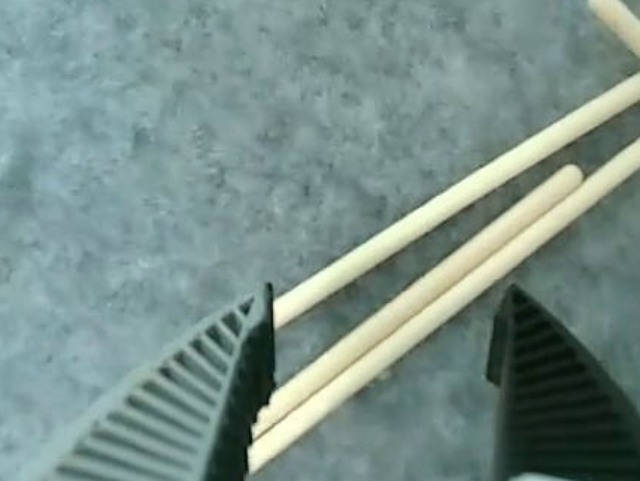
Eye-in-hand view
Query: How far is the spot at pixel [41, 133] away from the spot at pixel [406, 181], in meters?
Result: 0.08 m.
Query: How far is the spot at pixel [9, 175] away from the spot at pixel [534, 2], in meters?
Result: 0.12 m.
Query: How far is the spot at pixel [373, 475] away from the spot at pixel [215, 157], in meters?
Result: 0.08 m.
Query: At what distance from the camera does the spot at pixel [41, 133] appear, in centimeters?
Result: 15 cm.
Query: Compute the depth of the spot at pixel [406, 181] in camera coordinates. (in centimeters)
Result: 16 cm.
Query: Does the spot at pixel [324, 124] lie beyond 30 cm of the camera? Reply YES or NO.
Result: NO.
